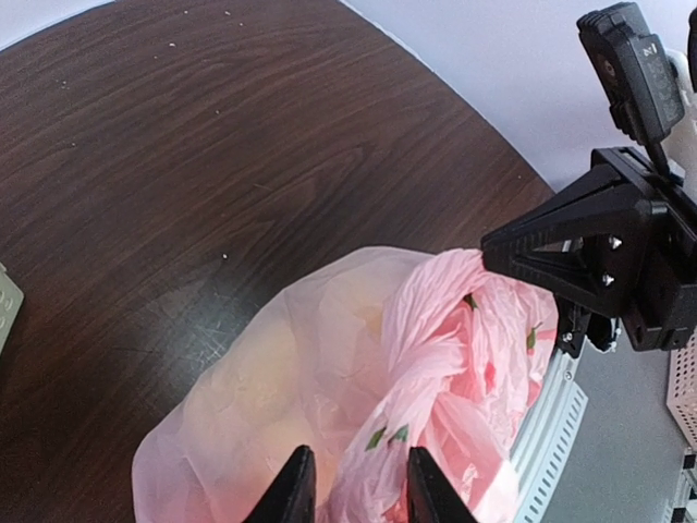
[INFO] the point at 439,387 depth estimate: 0.12 m
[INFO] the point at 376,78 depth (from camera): 0.45 m
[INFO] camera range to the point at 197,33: 0.36 m
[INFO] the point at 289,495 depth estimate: 0.07 m
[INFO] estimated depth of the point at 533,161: 0.57 m
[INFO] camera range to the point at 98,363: 0.21 m
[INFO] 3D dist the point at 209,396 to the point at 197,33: 0.42 m
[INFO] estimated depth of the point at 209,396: 0.23 m
